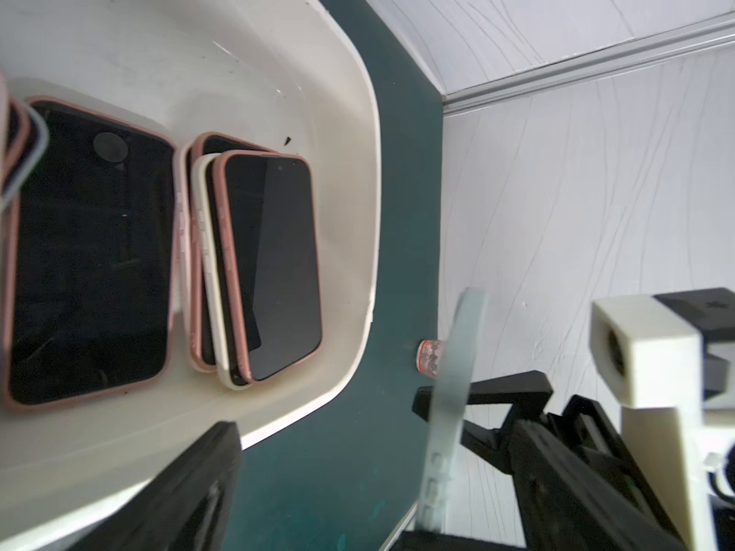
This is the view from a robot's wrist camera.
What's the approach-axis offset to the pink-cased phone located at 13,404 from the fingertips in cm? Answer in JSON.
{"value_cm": 4.2}

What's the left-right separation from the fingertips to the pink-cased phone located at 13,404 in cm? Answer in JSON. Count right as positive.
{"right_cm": -17.6}

